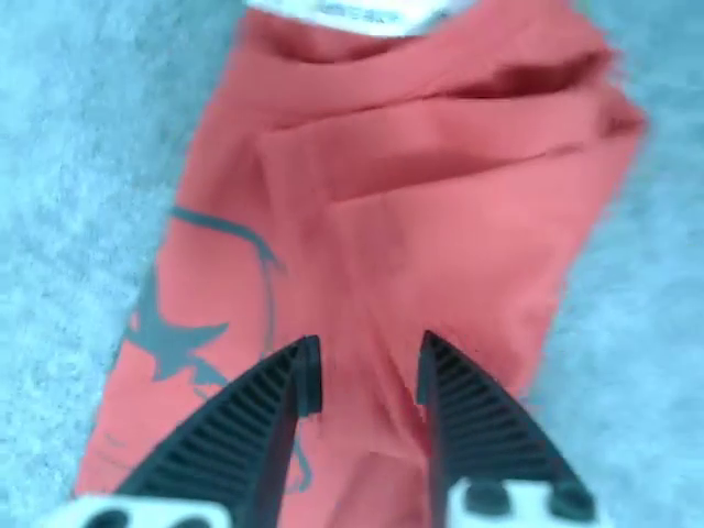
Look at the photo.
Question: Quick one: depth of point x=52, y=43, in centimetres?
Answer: Point x=52, y=43 sits about 16.9 centimetres away.

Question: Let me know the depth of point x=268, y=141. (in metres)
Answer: Point x=268, y=141 sits about 0.141 metres away.

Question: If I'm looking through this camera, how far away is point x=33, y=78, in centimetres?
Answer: It's about 17.2 centimetres away.

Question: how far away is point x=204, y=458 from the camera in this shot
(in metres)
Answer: Roughly 0.087 metres.

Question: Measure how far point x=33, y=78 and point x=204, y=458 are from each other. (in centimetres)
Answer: It comes to 15.5 centimetres.

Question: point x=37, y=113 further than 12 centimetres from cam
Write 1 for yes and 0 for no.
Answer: 1

